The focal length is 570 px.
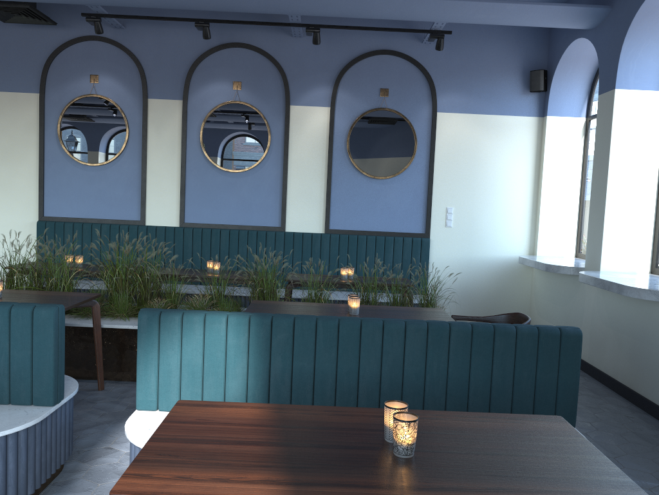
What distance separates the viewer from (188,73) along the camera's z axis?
270 inches

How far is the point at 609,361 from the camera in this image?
16.7 feet

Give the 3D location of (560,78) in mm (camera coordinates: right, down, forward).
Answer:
(2711, -1978, 6707)

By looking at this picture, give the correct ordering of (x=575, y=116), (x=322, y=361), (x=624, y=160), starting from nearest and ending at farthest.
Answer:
(x=322, y=361) → (x=624, y=160) → (x=575, y=116)

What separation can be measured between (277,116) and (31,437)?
4.97 metres

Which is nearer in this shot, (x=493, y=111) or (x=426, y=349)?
(x=426, y=349)

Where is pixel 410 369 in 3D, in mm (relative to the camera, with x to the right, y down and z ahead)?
(402, 602, 2818)

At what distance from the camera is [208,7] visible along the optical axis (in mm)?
5601

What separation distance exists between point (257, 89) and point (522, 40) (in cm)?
324

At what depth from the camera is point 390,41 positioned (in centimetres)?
686

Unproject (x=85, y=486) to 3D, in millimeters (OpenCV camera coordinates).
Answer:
(-1263, 1236, 2950)

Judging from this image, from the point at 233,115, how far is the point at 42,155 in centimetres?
237

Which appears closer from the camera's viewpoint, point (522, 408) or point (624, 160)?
point (522, 408)

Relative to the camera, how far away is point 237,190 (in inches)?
275

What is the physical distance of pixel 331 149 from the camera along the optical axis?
22.7 ft

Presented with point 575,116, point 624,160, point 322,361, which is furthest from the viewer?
point 575,116

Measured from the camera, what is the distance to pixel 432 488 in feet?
5.10

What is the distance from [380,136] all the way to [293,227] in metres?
1.53

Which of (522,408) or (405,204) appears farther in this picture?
(405,204)

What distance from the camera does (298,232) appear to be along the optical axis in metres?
7.00

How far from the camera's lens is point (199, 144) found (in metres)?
6.94

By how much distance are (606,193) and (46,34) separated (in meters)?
6.49

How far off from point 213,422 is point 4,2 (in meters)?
5.97
